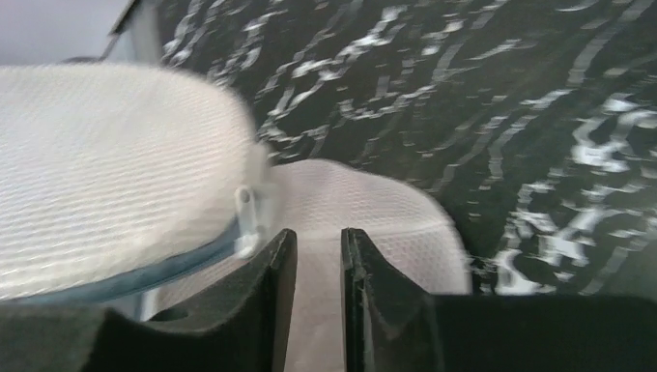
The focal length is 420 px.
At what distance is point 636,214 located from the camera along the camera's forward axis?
0.204 meters

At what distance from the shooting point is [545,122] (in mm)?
242

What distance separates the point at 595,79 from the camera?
0.750ft

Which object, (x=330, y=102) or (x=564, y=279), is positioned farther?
(x=330, y=102)

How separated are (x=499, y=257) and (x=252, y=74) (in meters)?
0.312

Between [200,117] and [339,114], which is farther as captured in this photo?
[339,114]

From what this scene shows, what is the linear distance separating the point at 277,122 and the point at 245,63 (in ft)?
0.330

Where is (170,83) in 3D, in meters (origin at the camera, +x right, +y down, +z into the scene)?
(-0.072, -0.047, 0.193)

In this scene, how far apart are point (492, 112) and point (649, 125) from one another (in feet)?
0.275

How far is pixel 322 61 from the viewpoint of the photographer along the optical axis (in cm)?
37.7

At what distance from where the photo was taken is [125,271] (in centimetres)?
13.0

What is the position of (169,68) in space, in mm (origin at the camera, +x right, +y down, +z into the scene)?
(-215, -160, 571)

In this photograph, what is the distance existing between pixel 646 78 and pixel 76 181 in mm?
268

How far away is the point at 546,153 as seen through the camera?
0.238 m

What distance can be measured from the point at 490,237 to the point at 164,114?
0.624 feet

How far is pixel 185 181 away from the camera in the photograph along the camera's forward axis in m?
0.152

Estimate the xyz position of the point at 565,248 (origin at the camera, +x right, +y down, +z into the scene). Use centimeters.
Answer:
(12.8, 3.4, 22.1)

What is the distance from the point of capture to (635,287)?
19.8cm

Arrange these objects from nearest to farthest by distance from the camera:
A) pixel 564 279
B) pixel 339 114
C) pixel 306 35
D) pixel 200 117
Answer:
pixel 200 117, pixel 564 279, pixel 339 114, pixel 306 35

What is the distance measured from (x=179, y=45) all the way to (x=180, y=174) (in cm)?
47.3

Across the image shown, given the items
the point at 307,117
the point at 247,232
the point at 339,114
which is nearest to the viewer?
the point at 247,232

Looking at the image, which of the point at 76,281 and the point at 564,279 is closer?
the point at 76,281

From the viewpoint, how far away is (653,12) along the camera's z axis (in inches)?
8.56
